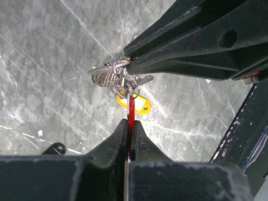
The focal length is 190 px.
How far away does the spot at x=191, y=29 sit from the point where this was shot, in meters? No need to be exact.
Approx. 0.12 m.
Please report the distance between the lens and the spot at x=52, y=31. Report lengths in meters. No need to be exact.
Approx. 0.23 m.
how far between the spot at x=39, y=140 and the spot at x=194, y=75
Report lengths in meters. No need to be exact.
Approx. 0.22 m.
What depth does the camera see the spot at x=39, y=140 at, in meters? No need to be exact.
Approx. 0.26 m.
